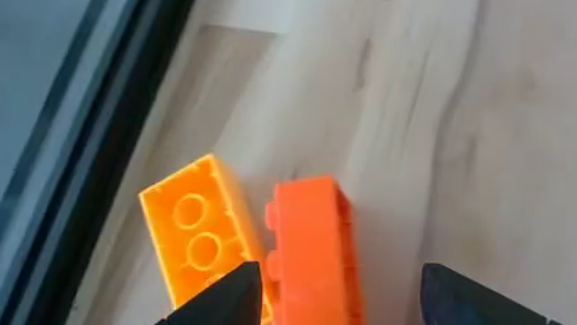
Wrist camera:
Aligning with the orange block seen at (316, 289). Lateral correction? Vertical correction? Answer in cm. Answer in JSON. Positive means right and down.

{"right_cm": -0.6, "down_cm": 1.3}

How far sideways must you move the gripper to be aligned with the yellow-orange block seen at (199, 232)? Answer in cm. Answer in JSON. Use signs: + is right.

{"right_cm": -4.7}

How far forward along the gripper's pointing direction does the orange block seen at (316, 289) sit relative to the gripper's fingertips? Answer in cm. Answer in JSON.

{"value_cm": 1.8}

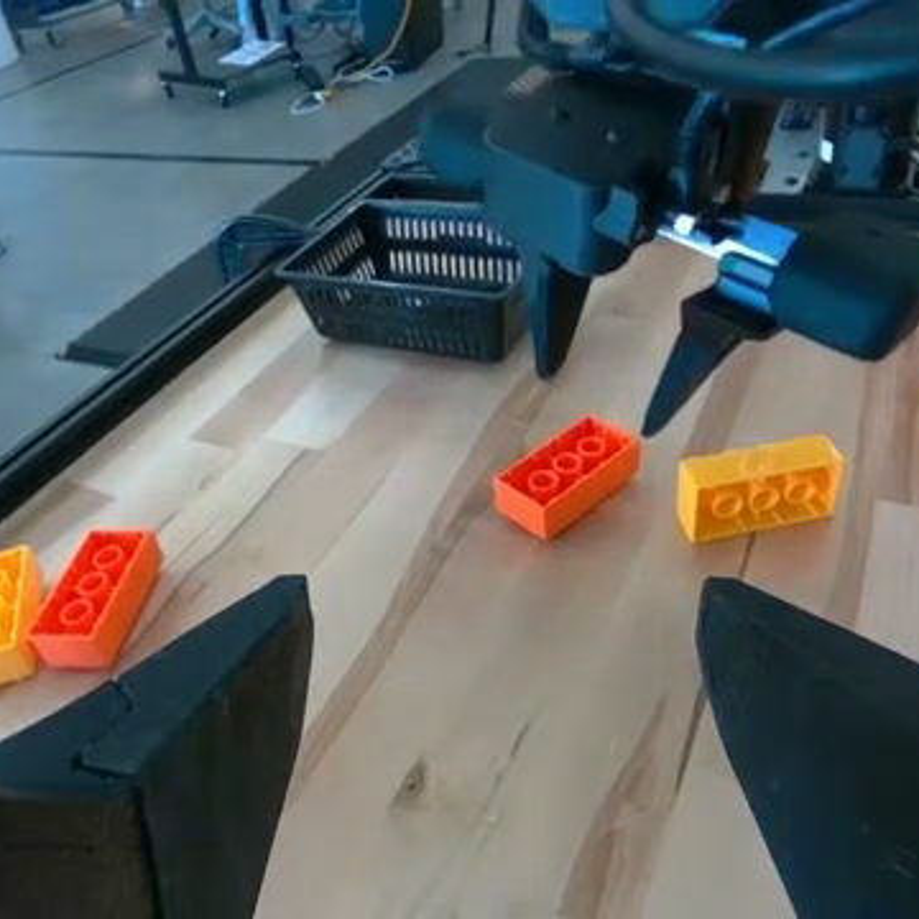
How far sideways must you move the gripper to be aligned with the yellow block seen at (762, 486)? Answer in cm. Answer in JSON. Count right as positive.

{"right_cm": 12.6}

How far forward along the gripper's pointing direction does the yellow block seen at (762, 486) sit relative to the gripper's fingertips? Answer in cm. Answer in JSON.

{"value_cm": 22.4}

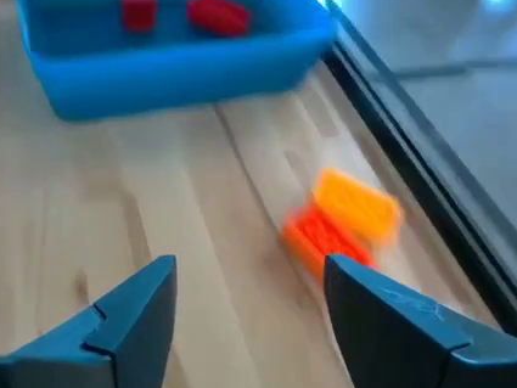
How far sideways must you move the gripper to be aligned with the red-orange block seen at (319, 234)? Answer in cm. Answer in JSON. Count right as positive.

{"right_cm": 5.7}

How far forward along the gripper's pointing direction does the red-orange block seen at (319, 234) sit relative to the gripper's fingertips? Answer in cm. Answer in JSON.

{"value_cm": 15.8}

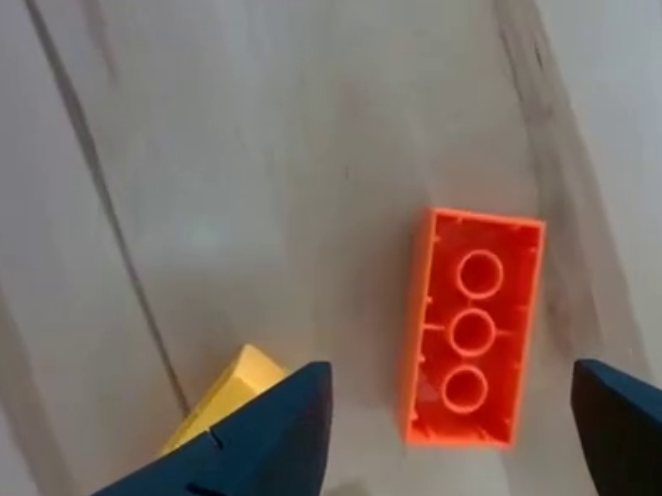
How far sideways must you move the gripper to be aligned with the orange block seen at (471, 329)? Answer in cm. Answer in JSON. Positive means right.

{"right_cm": 0.5}

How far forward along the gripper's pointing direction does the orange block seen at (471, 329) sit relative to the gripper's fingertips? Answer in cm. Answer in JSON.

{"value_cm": 4.2}

